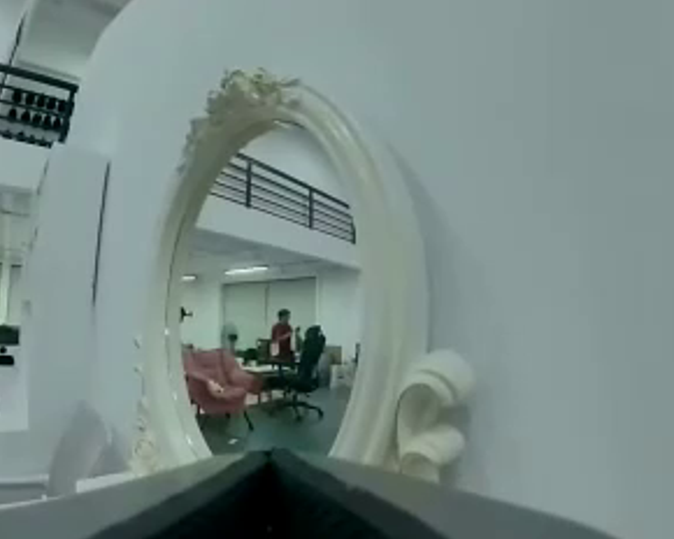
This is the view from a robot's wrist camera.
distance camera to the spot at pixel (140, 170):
98.1 cm
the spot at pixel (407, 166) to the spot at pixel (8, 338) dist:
283.2 cm
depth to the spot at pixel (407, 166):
39.1 cm
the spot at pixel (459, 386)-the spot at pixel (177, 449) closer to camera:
the spot at pixel (459, 386)
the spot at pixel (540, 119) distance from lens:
30.7 cm
